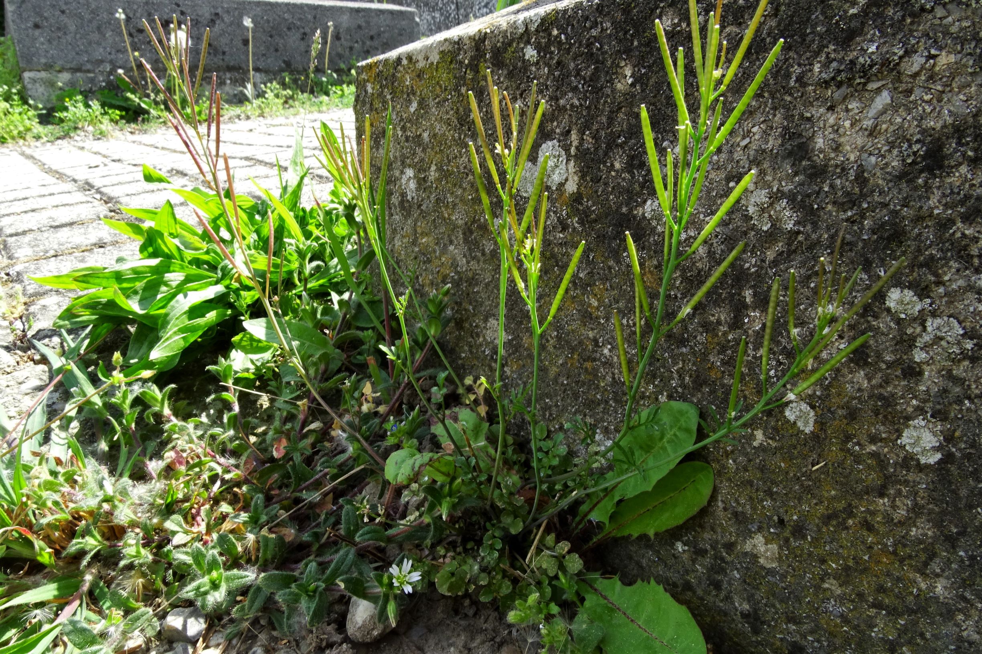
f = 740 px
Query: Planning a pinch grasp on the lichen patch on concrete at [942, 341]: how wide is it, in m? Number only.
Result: 0.014
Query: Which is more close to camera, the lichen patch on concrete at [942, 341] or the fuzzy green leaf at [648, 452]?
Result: lichen patch on concrete
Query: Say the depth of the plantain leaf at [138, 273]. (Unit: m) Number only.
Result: 0.387
